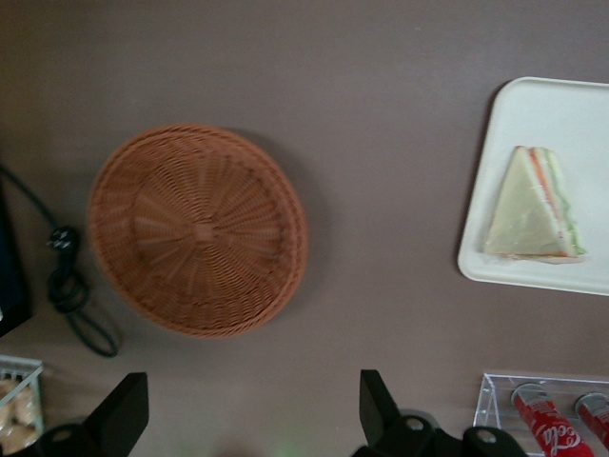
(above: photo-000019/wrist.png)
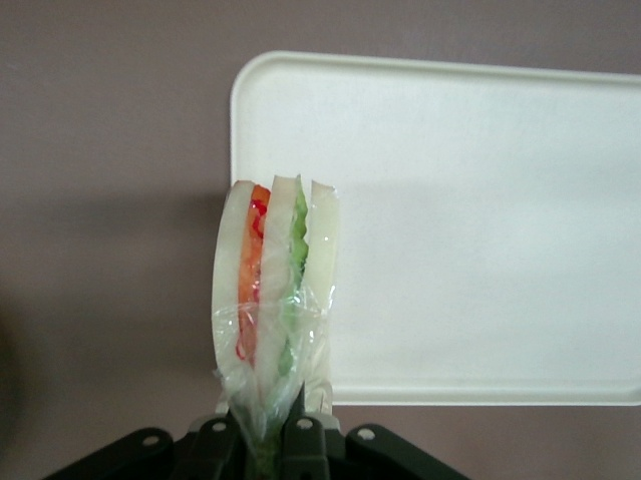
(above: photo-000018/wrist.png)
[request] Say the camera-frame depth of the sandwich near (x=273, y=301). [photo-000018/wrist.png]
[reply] The depth is 5.4 inches.
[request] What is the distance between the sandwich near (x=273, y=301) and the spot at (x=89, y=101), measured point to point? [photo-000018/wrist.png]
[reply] Roughly 9.1 inches in a straight line.
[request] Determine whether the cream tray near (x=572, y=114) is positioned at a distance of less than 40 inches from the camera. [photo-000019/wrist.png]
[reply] Yes.
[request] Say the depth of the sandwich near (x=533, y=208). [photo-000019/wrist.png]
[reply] I'd estimate 19.0 inches.
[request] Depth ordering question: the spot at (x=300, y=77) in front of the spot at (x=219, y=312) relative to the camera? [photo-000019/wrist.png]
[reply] Yes.
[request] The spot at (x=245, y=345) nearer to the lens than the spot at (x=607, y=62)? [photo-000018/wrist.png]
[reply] Yes.
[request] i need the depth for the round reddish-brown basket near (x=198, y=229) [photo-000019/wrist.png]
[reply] It's roughly 20.5 inches from the lens.
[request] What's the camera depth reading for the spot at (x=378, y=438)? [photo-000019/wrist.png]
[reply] That's 4.4 inches.
